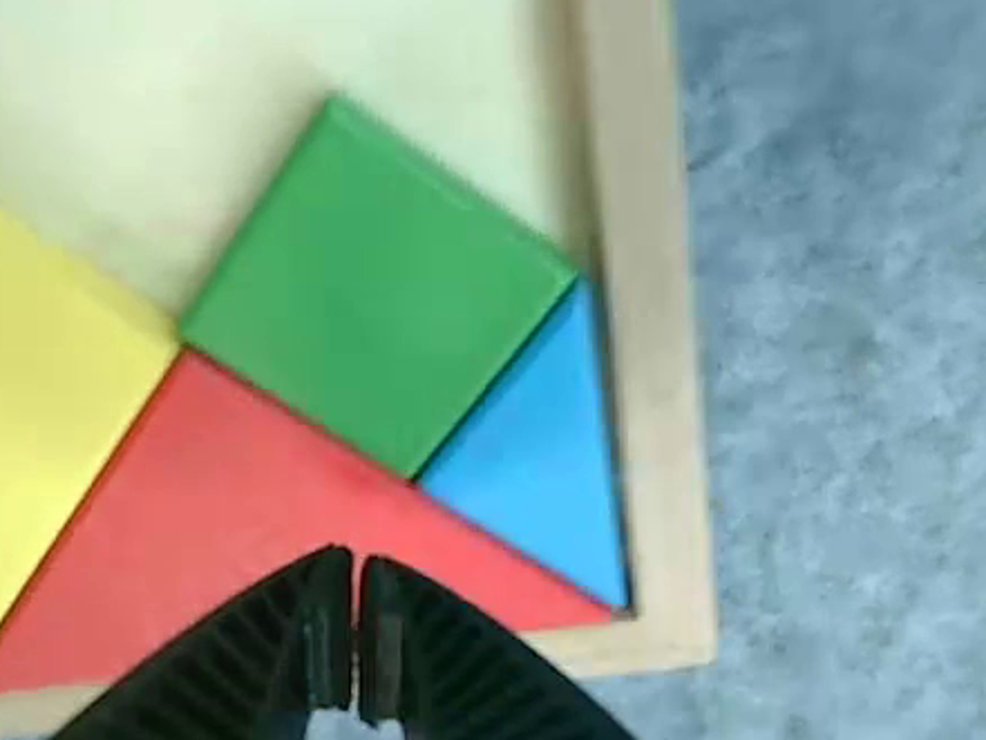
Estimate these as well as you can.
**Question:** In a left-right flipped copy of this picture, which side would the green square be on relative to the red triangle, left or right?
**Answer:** Left

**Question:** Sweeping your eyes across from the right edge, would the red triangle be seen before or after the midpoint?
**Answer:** After

